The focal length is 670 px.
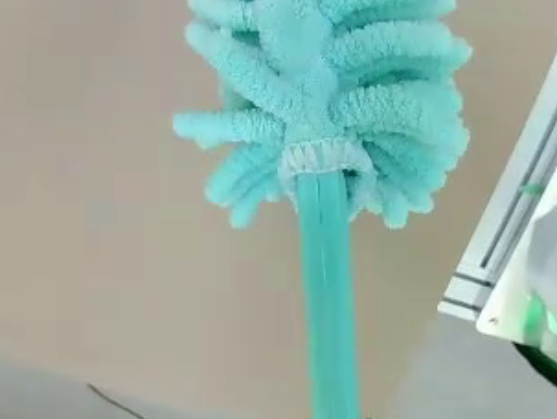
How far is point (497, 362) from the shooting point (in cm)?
155.4

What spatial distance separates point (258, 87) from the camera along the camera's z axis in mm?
126

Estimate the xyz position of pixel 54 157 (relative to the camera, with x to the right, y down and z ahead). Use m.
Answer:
(-0.156, -0.038, 0.450)

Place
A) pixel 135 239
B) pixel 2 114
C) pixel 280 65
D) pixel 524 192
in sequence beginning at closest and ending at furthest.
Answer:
pixel 280 65 → pixel 2 114 → pixel 135 239 → pixel 524 192

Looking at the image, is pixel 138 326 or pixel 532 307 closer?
pixel 138 326

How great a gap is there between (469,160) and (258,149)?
12.87 inches

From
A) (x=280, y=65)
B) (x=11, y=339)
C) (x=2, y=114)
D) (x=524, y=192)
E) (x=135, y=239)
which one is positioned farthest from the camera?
(x=524, y=192)

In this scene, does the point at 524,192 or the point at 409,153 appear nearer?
the point at 409,153

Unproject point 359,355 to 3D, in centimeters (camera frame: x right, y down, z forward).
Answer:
(6.3, 11.3, 50.6)

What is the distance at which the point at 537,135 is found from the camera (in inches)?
22.34

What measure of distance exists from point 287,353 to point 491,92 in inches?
9.76

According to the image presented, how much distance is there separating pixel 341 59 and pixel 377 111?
1.2 cm

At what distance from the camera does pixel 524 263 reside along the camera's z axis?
0.611m

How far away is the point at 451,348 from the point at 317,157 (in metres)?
1.514

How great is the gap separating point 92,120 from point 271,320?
19.6 centimetres

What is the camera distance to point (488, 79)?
0.409m

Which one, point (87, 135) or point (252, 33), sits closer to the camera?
point (252, 33)

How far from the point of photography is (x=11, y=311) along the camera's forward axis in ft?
1.673

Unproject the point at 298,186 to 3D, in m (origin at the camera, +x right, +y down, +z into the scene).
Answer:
(0.004, -0.004, 0.125)

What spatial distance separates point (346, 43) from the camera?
125 mm

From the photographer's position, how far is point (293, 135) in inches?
4.91

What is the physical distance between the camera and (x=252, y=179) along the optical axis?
13.9 centimetres

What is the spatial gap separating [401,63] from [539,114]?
0.482 meters
